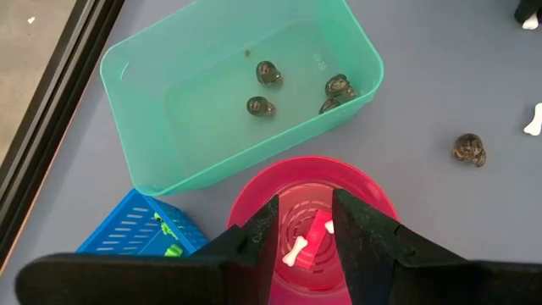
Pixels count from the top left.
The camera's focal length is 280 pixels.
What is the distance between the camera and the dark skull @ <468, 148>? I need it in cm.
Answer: Roughly 20.1 cm.
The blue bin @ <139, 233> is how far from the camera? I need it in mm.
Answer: Somewhere near 233 mm.
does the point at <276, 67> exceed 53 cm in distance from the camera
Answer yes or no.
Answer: No
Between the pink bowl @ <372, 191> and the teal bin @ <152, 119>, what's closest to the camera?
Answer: Looks like the pink bowl.
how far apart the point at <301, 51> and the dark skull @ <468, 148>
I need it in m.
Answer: Looks like 0.158 m.
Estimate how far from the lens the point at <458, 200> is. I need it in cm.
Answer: About 20.7 cm.
